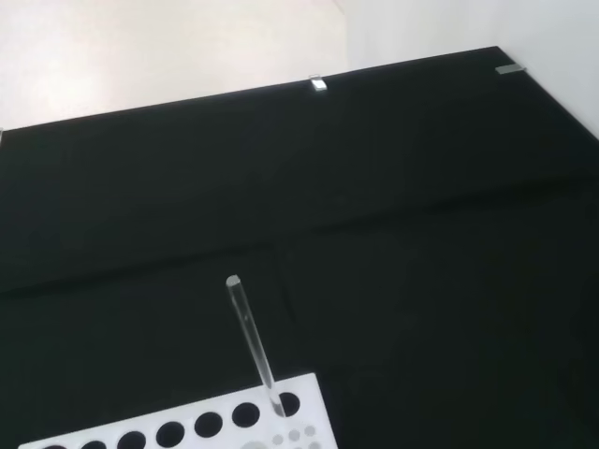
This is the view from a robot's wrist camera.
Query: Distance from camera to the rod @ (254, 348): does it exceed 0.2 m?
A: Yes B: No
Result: A
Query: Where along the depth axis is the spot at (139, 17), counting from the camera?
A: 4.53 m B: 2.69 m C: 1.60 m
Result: B
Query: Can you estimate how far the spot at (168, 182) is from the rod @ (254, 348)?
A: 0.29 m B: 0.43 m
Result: B
